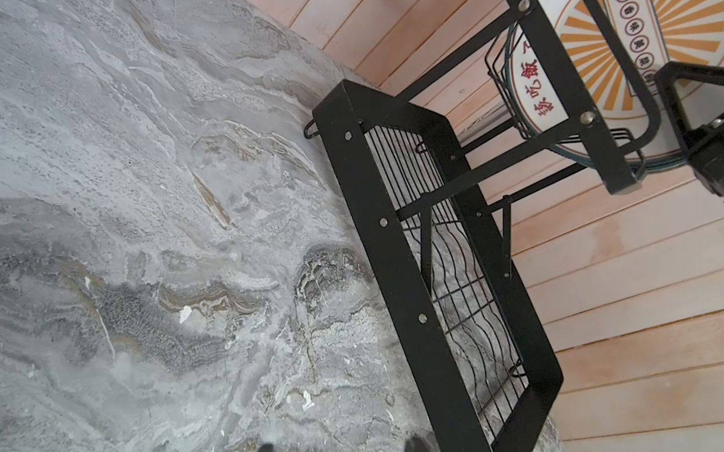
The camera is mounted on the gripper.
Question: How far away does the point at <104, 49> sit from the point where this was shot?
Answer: 0.300 metres

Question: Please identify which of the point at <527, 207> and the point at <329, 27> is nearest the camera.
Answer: The point at <329, 27>

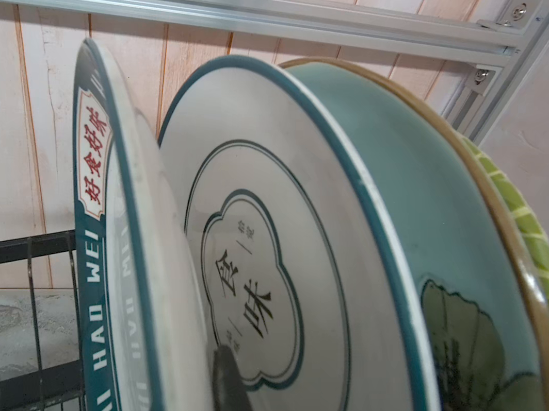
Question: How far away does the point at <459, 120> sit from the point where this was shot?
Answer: 0.446 metres

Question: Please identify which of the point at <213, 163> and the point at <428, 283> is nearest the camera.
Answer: The point at <428, 283>

